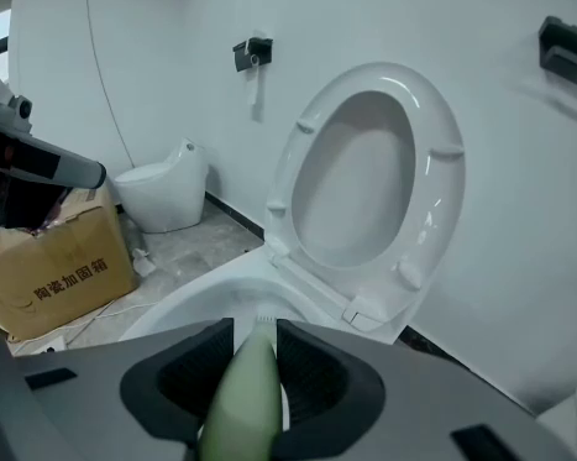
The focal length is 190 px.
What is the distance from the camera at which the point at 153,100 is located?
1152 millimetres

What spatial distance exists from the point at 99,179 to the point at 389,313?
0.415 m

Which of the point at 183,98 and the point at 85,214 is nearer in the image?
the point at 85,214

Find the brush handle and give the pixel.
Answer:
(241, 418)

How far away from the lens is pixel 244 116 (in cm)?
95.1

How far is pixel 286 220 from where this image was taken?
0.416 metres

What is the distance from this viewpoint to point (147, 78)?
3.369 ft

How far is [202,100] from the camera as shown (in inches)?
46.35

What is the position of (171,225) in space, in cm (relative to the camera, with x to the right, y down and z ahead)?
(-84.2, -3.5, 118.0)

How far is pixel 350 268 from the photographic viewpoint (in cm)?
31.3

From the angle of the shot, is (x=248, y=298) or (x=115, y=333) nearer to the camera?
(x=248, y=298)

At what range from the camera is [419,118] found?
0.226 m

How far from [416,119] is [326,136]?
16.4cm

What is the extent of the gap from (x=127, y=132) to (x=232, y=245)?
53.79 inches

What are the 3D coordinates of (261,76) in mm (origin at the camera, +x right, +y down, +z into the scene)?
(-109, -769, 763)

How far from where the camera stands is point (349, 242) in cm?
38.3

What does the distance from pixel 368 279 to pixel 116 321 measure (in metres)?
0.970

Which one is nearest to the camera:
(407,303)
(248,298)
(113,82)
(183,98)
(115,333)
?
(407,303)
